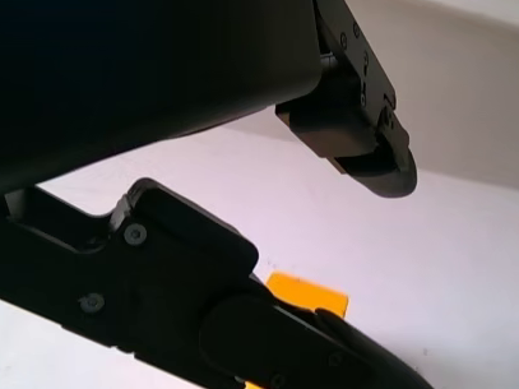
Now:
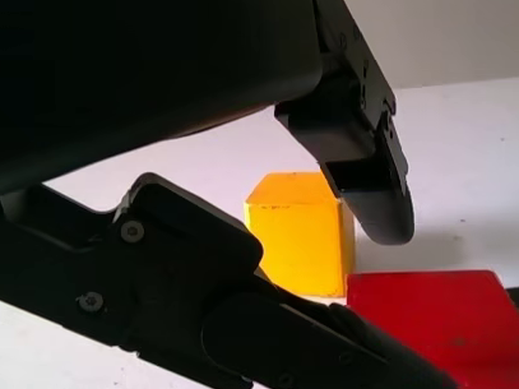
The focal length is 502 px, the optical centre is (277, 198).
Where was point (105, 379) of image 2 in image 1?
out of view
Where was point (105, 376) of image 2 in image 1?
out of view
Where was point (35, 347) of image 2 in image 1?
out of view
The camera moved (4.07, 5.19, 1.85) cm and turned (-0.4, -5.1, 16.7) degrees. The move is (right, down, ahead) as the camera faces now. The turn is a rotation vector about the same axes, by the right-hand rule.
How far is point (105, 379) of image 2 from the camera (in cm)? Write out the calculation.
In image 1: out of view, so can't triangulate
Estimated depth ≈ 20.6 cm
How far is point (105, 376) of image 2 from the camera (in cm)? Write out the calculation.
In image 1: out of view, so can't triangulate
Estimated depth ≈ 20.7 cm
